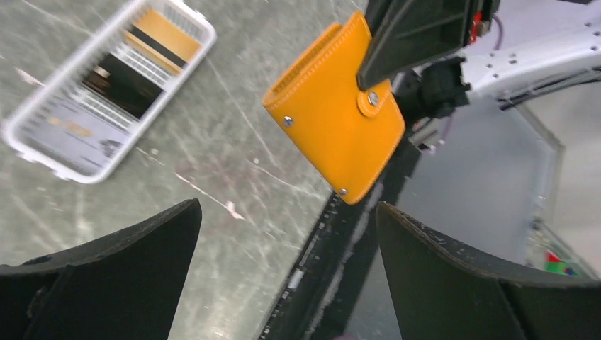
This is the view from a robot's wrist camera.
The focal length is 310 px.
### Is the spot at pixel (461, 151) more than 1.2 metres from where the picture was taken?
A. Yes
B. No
B. No

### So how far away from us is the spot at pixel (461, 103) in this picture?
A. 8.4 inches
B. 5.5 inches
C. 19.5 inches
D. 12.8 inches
C. 19.5 inches

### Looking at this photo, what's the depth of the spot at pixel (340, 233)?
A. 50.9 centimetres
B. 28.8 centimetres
A. 50.9 centimetres

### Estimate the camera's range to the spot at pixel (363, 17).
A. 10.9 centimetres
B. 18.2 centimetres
B. 18.2 centimetres

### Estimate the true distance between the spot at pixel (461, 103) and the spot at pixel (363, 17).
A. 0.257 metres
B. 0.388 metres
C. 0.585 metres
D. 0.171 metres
B. 0.388 metres

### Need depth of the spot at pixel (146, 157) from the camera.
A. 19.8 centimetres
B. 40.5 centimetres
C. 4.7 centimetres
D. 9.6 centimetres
B. 40.5 centimetres

